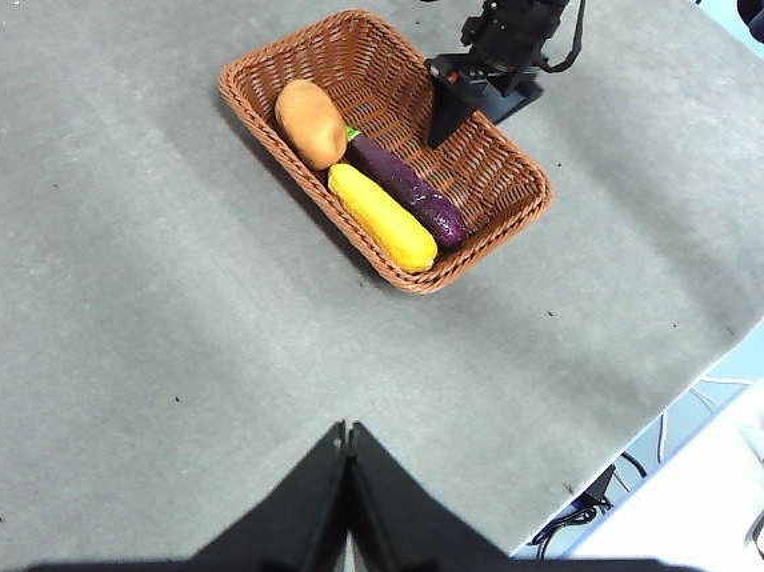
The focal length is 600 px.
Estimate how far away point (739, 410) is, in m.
0.559
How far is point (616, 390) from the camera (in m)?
0.552
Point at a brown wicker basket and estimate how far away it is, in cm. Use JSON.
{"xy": [471, 247], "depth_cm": 51.9}
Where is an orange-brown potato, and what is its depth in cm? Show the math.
Location: (310, 124)
Edge pixels: (284, 87), (339, 161)
Apparent size = sqrt((339 - 284)**2 + (161 - 87)**2) = 92 px
Physical size ~ 9.2 cm
Distance from the camera = focal length * physical size / apparent size = 600 * 9.2 / 92 = 60.0 cm
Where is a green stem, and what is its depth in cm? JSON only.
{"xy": [352, 134], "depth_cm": 59.3}
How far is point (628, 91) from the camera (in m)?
0.727
